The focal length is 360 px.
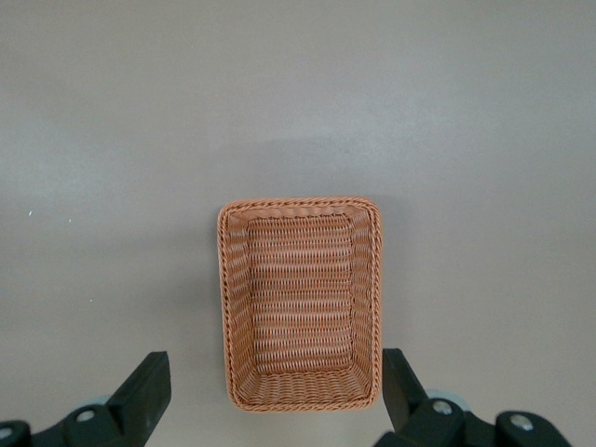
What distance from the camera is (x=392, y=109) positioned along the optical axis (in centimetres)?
56.9

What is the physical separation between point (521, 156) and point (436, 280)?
0.792ft

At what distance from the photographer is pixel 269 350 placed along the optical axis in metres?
0.626

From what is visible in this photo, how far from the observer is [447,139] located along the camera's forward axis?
1.881 feet

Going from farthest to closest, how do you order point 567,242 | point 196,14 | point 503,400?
point 503,400, point 567,242, point 196,14

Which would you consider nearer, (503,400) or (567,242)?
(567,242)

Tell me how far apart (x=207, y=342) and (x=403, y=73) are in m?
0.553

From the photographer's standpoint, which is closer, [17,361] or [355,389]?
[355,389]

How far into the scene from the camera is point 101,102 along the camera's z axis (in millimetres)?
576

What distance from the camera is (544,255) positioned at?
596 mm

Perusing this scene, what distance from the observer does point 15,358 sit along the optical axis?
635mm

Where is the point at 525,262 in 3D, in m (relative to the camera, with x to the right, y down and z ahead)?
(0.377, 0.062, 0.598)

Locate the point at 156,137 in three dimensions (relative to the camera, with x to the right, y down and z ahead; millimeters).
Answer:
(-232, -142, 582)

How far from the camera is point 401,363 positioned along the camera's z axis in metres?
0.133

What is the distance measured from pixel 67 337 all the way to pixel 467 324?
0.699 metres

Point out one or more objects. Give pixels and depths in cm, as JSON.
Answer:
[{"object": "basket", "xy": [300, 303], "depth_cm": 61.3}]

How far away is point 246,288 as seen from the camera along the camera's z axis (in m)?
0.604

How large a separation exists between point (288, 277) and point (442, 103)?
1.230 feet
